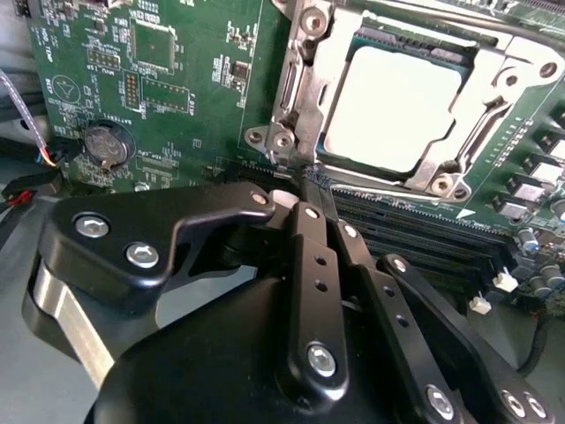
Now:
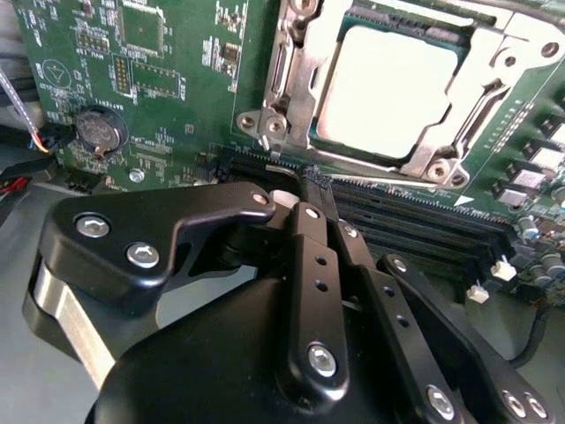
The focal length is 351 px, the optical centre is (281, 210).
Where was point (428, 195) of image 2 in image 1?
[431, 208]
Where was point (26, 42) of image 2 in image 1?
[38, 59]
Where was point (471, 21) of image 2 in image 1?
[474, 43]
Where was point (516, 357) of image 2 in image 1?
[520, 368]
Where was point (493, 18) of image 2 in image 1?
[495, 40]
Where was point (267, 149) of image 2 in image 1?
[273, 163]
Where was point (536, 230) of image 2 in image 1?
[536, 242]
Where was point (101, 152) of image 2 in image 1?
[108, 166]
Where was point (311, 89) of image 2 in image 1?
[319, 106]
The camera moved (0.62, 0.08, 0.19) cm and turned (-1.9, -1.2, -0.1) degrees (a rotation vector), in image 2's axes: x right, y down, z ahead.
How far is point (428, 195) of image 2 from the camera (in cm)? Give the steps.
In image 1: (431, 208)
Lens distortion: small
Without the rotation = (431, 208) rotated by (1.9, 1.2, 0.1) degrees = (440, 197)
Shift in x = 440 − 428 = 12 px
Pixels from centre = 440 − 281 = 159 px
Depth = (focal length × move right − pixels from centre × move ahead) / shift = (351 × 0.62 − 159 × 0.19) / 12 = (217.62 − 30.21) / 12 = 187.41 / 12 = 15.6 cm
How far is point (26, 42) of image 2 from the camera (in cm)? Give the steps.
In image 1: (38, 59)
Lens distortion: small
Without the rotation = (38, 59) rotated by (1.9, 1.2, 0.1) degrees = (45, 47)
Shift in x = 45 − 26 = 19 px
Pixels from centre = 45 − 281 = -236 px
Depth = (focal length × move right − pixels from centre × move ahead) / shift = (351 × 0.62 − (-236) × 0.19) / 19 = (217.62 − (-44.84)) / 19 = 262.46 / 19 = 13.8 cm
